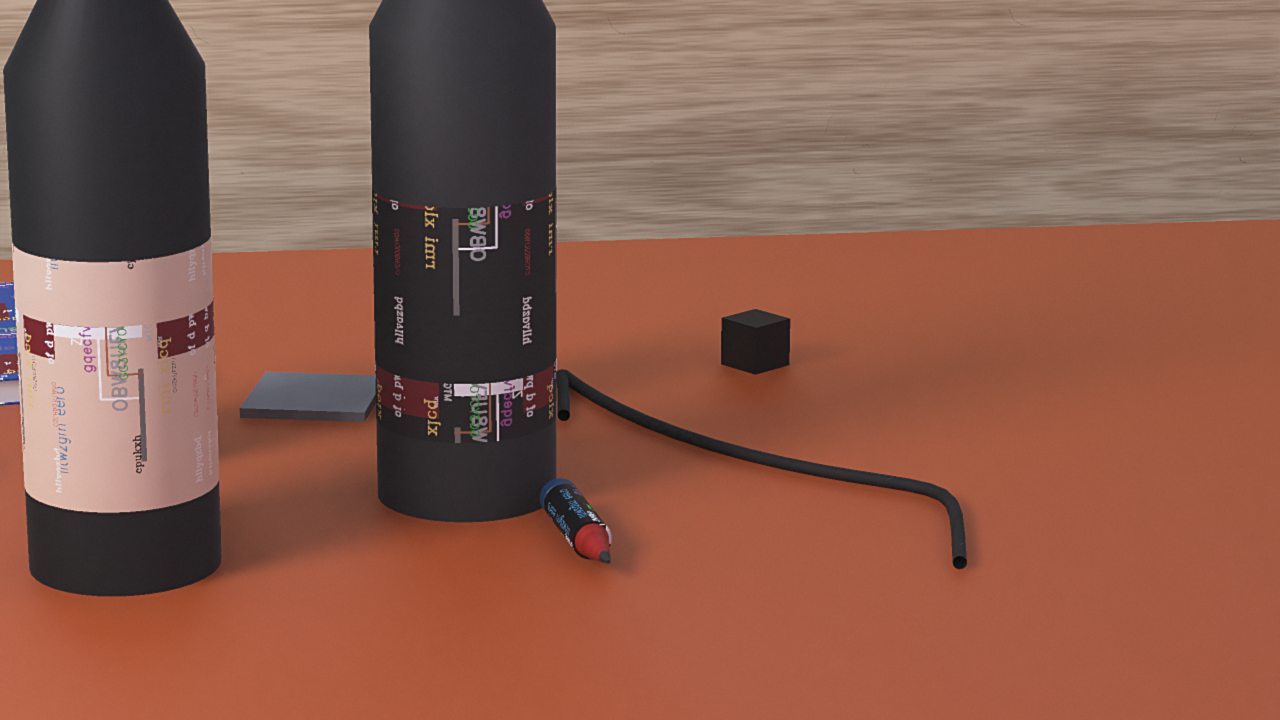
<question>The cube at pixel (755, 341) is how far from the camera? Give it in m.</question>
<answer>Maybe 1.75 m.</answer>
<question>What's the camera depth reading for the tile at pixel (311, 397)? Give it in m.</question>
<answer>Somewhere near 1.69 m.</answer>
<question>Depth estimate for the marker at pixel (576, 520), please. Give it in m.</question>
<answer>1.48 m.</answer>
